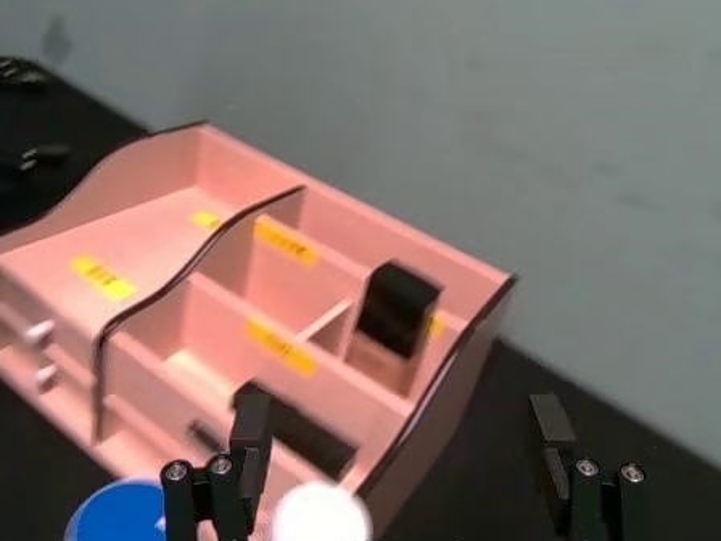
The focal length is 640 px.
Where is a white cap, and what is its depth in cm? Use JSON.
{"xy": [317, 519], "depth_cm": 21.5}
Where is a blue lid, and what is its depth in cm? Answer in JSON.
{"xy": [118, 528], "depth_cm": 28.9}
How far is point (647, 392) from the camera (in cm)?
53.1
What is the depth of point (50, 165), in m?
0.46
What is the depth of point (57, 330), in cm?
37.5
